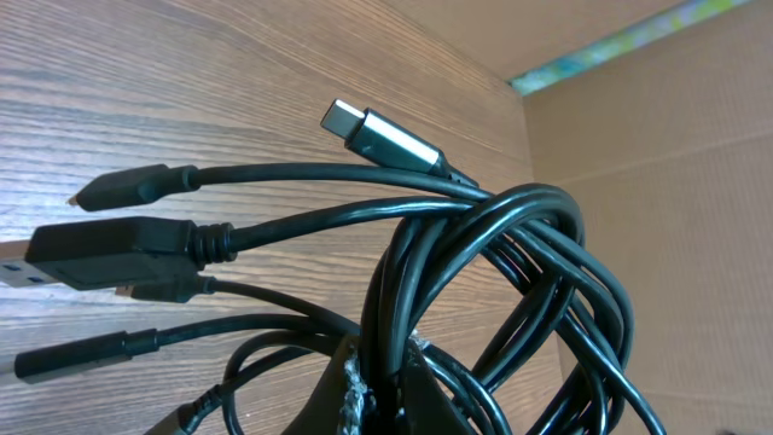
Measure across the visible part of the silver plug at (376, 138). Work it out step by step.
Real size ≈ 3.4 cm
Opposite edges: (327, 110), (442, 177)
Apparent size = √((442 - 327)² + (177 - 110)²) = 133 px
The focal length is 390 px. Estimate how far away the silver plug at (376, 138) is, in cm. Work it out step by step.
Distance = focal length × real size / apparent size = 390 × 3.4 / 133 = 10.0 cm
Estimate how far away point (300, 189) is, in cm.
40.9
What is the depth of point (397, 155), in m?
0.102
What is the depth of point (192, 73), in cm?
35.2
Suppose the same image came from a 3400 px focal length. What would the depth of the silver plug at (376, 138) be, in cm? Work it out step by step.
Distance = focal length × real size / apparent size = 3400 × 3.4 / 133 = 86.9 cm
